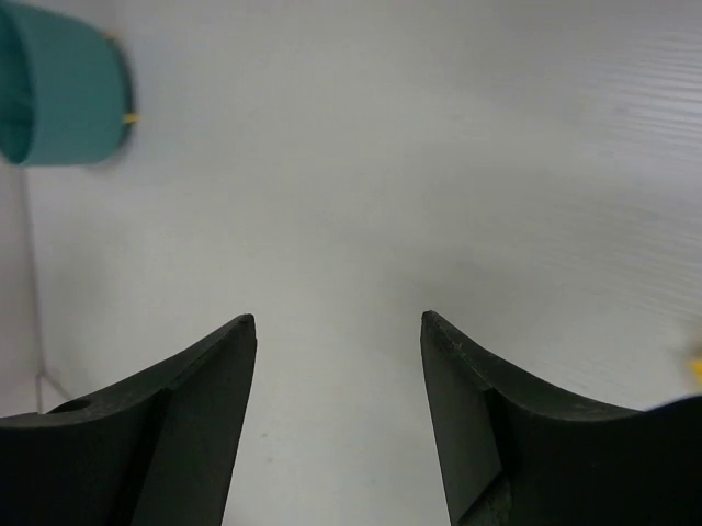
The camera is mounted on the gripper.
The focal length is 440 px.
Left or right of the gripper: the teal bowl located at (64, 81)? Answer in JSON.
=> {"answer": "left"}
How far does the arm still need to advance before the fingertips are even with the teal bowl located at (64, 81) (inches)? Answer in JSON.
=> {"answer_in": 11}
